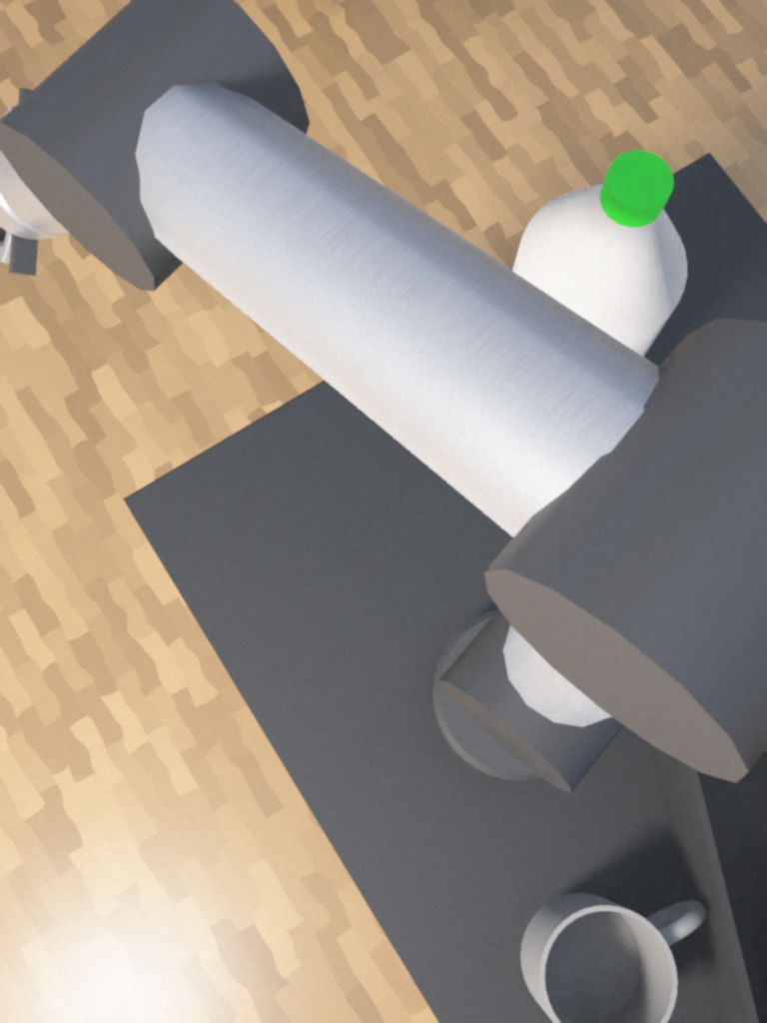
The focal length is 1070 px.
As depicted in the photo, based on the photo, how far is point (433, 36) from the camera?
159.1 cm

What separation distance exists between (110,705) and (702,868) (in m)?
0.872

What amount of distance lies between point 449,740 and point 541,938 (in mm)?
130

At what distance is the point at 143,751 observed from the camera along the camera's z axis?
1327 mm

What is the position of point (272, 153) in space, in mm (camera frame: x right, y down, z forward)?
(-38, -123, 367)

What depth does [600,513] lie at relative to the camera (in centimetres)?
26.6

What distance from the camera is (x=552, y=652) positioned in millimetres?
312

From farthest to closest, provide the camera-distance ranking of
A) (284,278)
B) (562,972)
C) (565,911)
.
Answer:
(562,972) > (565,911) > (284,278)

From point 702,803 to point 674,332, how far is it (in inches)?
13.69

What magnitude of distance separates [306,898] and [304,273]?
3.576ft

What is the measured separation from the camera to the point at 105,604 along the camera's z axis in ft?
4.500

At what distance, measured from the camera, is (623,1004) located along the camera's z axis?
26.76 inches

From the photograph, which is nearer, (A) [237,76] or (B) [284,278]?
(B) [284,278]

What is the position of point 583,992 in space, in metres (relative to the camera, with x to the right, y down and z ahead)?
(0.127, 0.306, 0.681)

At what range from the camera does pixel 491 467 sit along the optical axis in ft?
0.995

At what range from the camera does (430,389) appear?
12.34 inches

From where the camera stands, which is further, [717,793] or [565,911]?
[717,793]

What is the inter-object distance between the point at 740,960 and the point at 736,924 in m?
0.076

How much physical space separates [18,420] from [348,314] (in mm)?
1200

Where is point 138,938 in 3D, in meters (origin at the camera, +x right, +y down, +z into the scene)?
(-0.291, 0.507, 1.273)

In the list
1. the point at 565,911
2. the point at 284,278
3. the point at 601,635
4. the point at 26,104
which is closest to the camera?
the point at 601,635

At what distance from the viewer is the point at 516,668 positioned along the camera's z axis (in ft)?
1.563

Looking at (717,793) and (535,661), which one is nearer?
(535,661)
